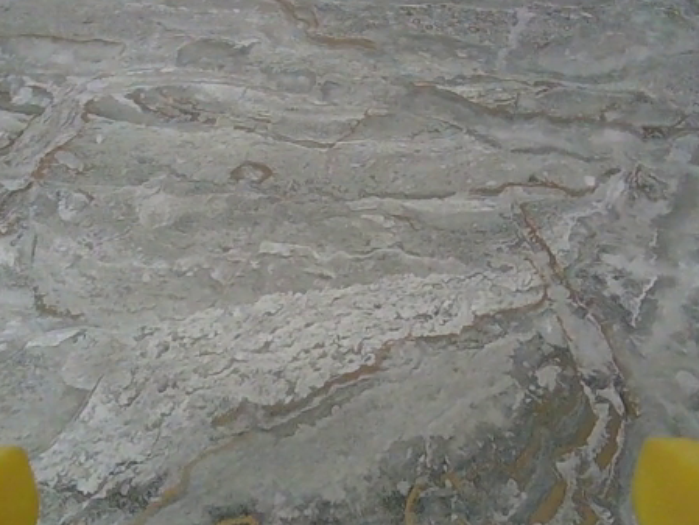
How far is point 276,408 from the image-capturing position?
0.542 feet

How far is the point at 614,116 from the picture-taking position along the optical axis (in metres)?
0.251

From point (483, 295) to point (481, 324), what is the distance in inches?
0.43

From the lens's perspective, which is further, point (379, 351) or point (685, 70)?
point (685, 70)

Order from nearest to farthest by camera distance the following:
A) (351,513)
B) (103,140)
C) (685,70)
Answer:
(351,513) < (103,140) < (685,70)

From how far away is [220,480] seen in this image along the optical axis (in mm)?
153

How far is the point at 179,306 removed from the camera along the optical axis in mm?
183

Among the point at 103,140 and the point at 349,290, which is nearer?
the point at 349,290

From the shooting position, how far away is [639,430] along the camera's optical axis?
0.168 meters

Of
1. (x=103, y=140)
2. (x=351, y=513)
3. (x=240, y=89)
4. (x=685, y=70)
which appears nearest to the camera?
(x=351, y=513)

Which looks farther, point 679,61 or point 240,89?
point 679,61

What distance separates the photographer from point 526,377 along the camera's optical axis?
175 millimetres

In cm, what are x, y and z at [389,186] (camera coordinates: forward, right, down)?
(21.9, 1.4, -2.8)

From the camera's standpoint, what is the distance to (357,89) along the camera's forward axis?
0.253 meters

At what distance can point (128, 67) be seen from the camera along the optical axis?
25.3cm

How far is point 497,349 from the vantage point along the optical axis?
18.1 cm

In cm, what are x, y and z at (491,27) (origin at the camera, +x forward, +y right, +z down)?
(28.8, 6.7, -11.2)

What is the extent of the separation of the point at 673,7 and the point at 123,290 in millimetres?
299

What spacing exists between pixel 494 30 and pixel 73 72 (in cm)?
19.1

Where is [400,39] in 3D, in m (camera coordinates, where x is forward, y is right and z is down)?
(0.277, 0.024, -0.103)

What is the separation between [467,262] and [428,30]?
0.450ft

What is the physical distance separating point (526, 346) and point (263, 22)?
19.2cm

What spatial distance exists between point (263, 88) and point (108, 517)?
0.171 m
